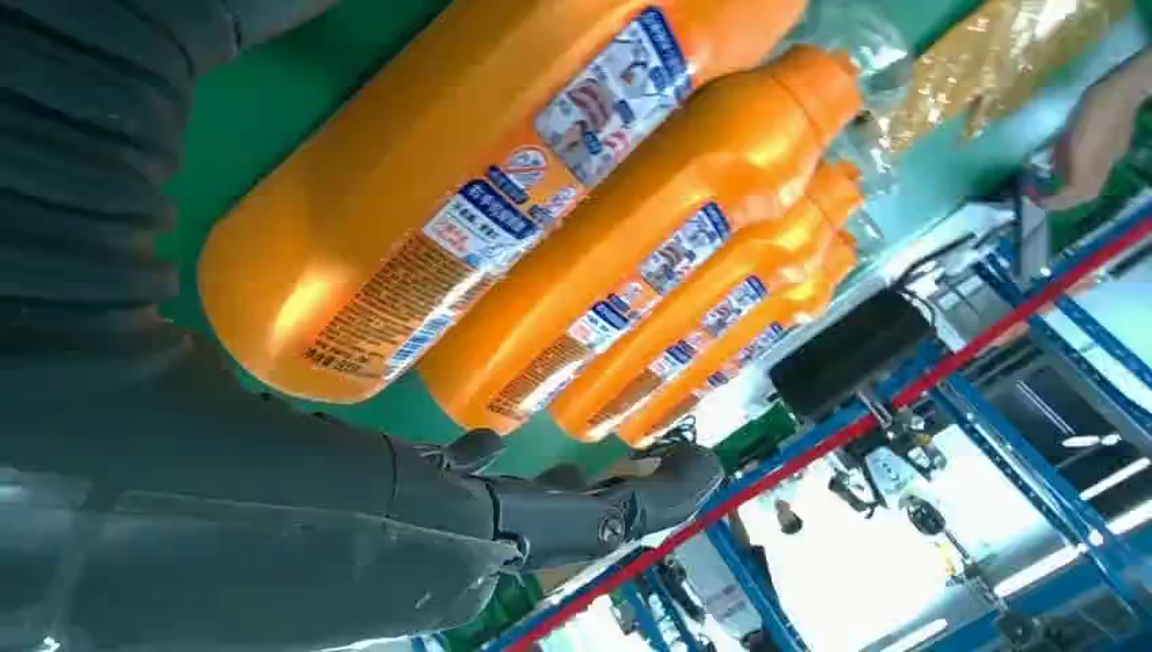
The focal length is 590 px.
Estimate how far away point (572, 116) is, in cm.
18.1
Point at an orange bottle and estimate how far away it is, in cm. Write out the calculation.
Location: (769, 258)
Edges: (563, 428), (857, 188)
Size in the image = sqrt((857 - 563)^2 + (428 - 188)^2) = 380 px
True size ≈ 25.8 cm
Distance = focal length * true size / size in the image = 590 * 25.8 / 380 = 40.1 cm
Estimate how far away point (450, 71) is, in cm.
17.1
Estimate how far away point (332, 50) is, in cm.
18.2
